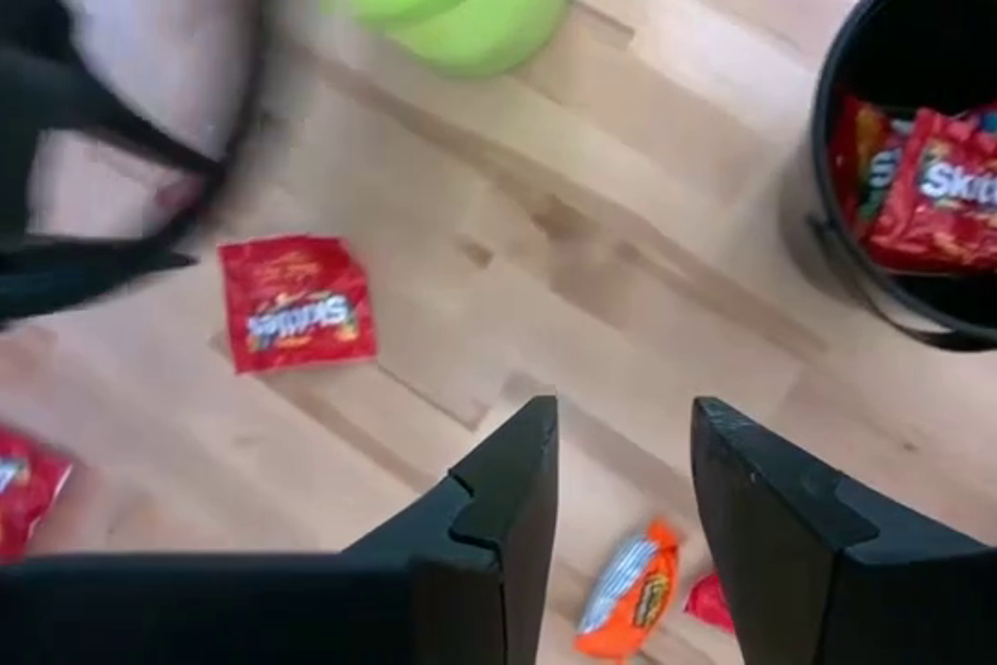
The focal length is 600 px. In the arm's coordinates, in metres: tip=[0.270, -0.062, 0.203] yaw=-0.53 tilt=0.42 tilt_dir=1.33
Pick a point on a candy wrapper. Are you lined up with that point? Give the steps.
Candy wrapper: at (628, 603)
Spot straight below the gripper: (654, 384)
Offset right in the picture ≈ -0.012 m
Offset up in the picture ≈ -0.109 m
Picture right, in the arm's axes = (cos(yaw), sin(yaw)) = (cos(-0.53), sin(-0.53)) = (0.863, -0.506)
Picture up, in the arm's axes = (-sin(yaw), cos(yaw)) = (0.506, 0.863)
Move = offset right × picture right + offset up × picture up = -0.012 × (0.863, -0.506) + (-0.109) × (0.506, 0.863) = (-0.066, -0.088) m
New position = tip + move = (0.270, -0.062) + (-0.066, -0.088) = (0.204, -0.150) m
Distance to move = √((-0.066)² + (-0.088)²) = 0.110 m
Lined up (within 0.02 m)? 0.110 ≥ 0.02, so no
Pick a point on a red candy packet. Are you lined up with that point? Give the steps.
Red candy packet: at (296, 279)
Spot straight below the gripper: (654, 384)
Offset right in the picture ≈ -0.195 m
Offset up in the picture ≈ 0.055 m
Picture right, in the arm's axes = (cos(yaw), sin(yaw)) = (cos(-0.53), sin(-0.53)) = (0.863, -0.506)
Picture up, in the arm's axes = (-sin(yaw), cos(yaw)) = (0.506, 0.863)
Move = offset right × picture right + offset up × picture up = -0.195 × (0.863, -0.506) + 0.055 × (0.506, 0.863) = (-0.140, 0.146) m
New position = tip + move = (0.270, -0.062) + (-0.140, 0.146) = (0.130, 0.084) m
Distance to move = √((-0.140)² + 0.146²) = 0.202 m
Lined up (within 0.02 m)? 0.202 ≥ 0.02, so no
